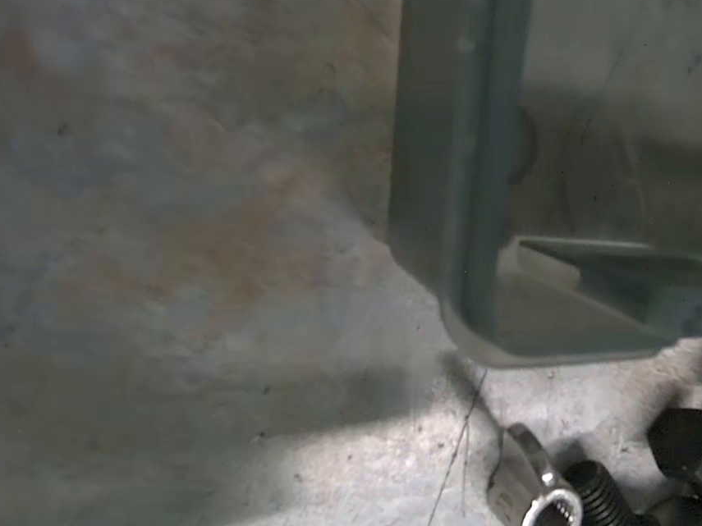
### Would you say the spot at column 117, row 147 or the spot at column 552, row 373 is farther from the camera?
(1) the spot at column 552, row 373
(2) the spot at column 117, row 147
(1)

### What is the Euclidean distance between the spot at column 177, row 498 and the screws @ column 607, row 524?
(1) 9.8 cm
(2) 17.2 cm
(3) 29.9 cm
(1)

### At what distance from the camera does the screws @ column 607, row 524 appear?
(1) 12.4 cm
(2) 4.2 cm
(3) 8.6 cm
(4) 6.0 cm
(1)

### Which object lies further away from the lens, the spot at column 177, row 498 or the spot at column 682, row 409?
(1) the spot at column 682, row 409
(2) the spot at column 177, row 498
(1)

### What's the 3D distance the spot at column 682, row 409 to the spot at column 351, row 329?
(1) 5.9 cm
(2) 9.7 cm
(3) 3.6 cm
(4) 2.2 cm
(2)

